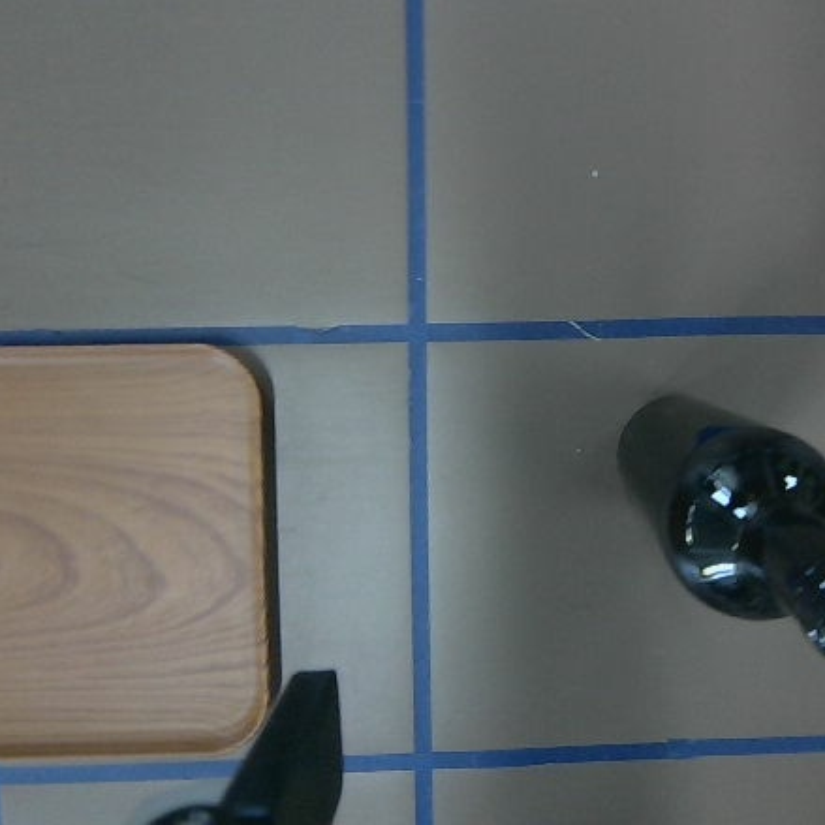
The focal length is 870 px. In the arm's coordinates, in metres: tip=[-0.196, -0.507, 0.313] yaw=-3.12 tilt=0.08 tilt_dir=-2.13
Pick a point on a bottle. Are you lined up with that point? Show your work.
Bottle: at (745, 504)
Spot straight below the gripper: (533, 454)
Error right in the image ≈ 0.071 m
Error up in the image ≈ 0.002 m
Image right, in the arm's axes = (cos(yaw), sin(yaw)) = (cos(-3.12), sin(-3.12)) = (-1.000, -0.022)
Image up, in the arm's axes = (-sin(yaw), cos(yaw)) = (0.022, -1.000)
Move = error right · image right + error up · image up = 0.071 · (-1.000, -0.022) + 0.002 · (0.022, -1.000) = (-0.071, -0.004) m
Goal = tip + move = (-0.196, -0.507) + (-0.071, -0.004) = (-0.267, -0.511) m
Length of the move = √((-0.071)² + (-0.004)²) = 0.071 m
Lined up (within 0.02 m)? 0.071 ≥ 0.02, so no
